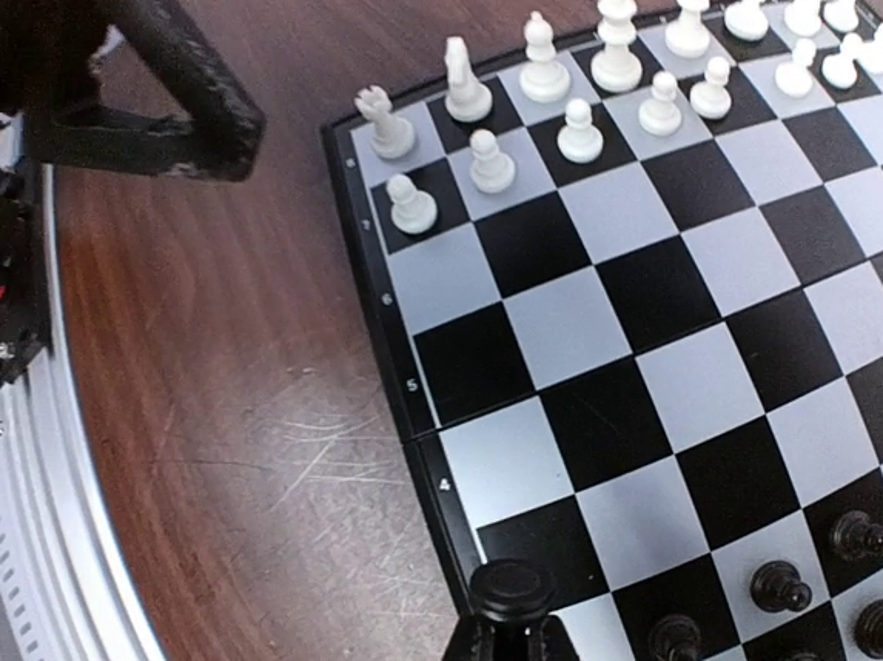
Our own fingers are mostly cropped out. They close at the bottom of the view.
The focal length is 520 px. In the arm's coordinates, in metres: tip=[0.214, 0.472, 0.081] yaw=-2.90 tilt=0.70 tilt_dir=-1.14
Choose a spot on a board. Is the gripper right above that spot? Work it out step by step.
Board: pixel (686, 348)
Spot straight below the gripper: (509, 641)
Offset right in the image: about 0.048 m
Offset up in the image: about 0.073 m
Image right, in the arm's axes = (cos(yaw), sin(yaw)) = (cos(-2.90), sin(-2.90)) = (-0.971, -0.239)
Image up, in the arm's axes = (-sin(yaw), cos(yaw)) = (0.239, -0.971)
Move = offset right * image right + offset up * image up = 0.048 * (-0.971, -0.239) + 0.073 * (0.239, -0.971) = (-0.029, -0.082) m
New position = tip + move = (0.214, 0.472) + (-0.029, -0.082) = (0.185, 0.390) m
Length of the move = sqrt((-0.029)^2 + (-0.082)^2) = 0.087 m
Lined up (within 0.02 m)? 0.087 >= 0.02, so no
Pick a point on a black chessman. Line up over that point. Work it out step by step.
Black chessman: pixel (778, 589)
Spot straight below the gripper: (509, 641)
Offset right in the image: about 0.069 m
Offset up in the image: about -0.001 m
Image right, in the arm's axes = (cos(yaw), sin(yaw)) = (cos(-2.90), sin(-2.90)) = (-0.971, -0.239)
Image up, in the arm's axes = (-sin(yaw), cos(yaw)) = (0.239, -0.971)
Move = offset right * image right + offset up * image up = 0.069 * (-0.971, -0.239) + (-0.001) * (0.239, -0.971) = (-0.067, -0.016) m
New position = tip + move = (0.214, 0.472) + (-0.067, -0.016) = (0.147, 0.456) m
Length of the move = sqrt((-0.067)^2 + (-0.016)^2) = 0.069 m
Lined up before the move (within 0.02 m)? 0.069 >= 0.02, so no
